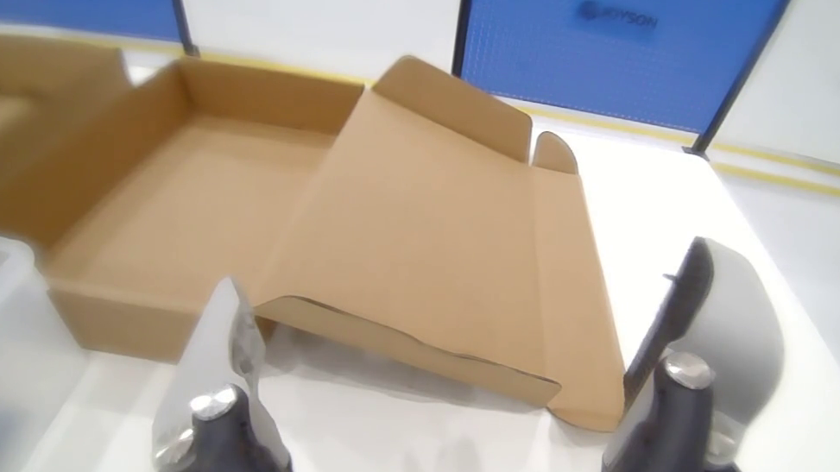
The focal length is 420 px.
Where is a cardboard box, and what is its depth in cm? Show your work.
Location: (394, 220)
Edges: (32, 167), (597, 259)
Apparent span = √((597 − 32)² + (259 − 167)²) = 572 px
Physical span ≈ 48.3 cm
Depth = focal length × physical span ÷ apparent span = 420 × 48.3 ÷ 572 = 35.5 cm
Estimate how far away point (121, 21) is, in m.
2.226
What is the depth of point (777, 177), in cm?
244.8
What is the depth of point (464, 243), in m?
0.349
